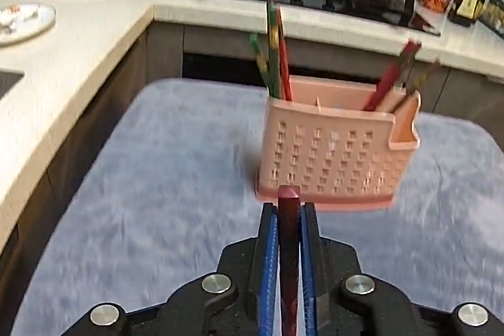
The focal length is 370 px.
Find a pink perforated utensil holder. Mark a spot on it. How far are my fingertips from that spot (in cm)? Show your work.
Where the fingertips would meet: pixel (288, 212), depth ≈ 13.1 cm
Pink perforated utensil holder: pixel (348, 157), depth ≈ 40.8 cm
Forward = object depth − fingertip depth = 40.8 − 13.1 = 27.7 cm
Right of the fingertips ≈ 6.7 cm
Down from the fingertips ≈ 1.0 cm
Straight-line distance = √(forward² + right² + down²) = √(27.7² + 6.7² + 1.0²) = 28.5 cm
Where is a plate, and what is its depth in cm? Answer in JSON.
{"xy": [8, 25], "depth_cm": 55.1}
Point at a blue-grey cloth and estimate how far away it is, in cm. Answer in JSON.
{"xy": [167, 194], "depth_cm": 42.4}
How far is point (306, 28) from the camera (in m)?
0.845
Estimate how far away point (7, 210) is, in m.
0.281
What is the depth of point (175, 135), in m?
0.521
